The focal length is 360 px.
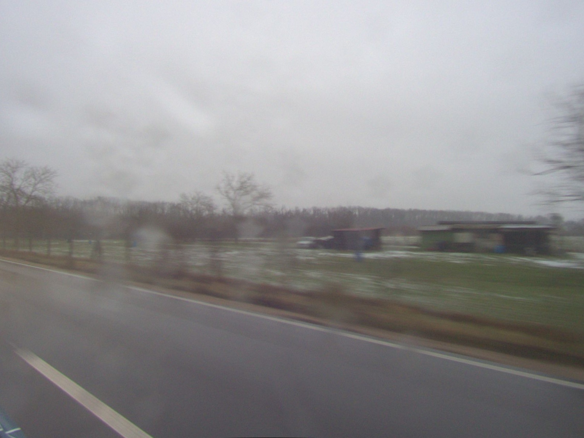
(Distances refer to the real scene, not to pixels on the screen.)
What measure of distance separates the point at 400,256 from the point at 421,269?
1112 centimetres

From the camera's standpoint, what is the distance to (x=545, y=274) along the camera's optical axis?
1989cm

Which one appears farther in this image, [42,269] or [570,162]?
[570,162]

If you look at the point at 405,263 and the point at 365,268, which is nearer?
the point at 365,268

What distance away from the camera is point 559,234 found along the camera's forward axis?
33.5 m

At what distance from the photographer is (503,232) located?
33.4 m

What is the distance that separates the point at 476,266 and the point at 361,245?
45.0 feet

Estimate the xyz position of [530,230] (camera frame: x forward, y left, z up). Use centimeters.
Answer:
(3234, -2031, -95)

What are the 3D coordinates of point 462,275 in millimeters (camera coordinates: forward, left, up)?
(19876, -9034, -2880)

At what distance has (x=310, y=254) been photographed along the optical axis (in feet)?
118

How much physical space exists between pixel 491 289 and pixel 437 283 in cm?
197

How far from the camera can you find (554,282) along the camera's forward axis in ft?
56.7

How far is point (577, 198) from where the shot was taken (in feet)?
66.6

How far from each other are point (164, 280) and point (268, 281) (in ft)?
15.4

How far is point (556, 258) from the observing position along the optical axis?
29350 millimetres

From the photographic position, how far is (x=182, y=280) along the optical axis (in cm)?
1444

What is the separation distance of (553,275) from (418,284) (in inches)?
360

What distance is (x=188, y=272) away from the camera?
14499 millimetres

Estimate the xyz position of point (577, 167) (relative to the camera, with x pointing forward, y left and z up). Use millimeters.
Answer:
(18990, -14234, 2501)

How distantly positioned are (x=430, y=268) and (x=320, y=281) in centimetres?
981

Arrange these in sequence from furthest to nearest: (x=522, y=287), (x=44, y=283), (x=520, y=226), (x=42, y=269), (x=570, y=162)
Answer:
(x=520, y=226) → (x=570, y=162) → (x=522, y=287) → (x=42, y=269) → (x=44, y=283)

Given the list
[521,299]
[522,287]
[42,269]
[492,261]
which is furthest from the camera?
[492,261]
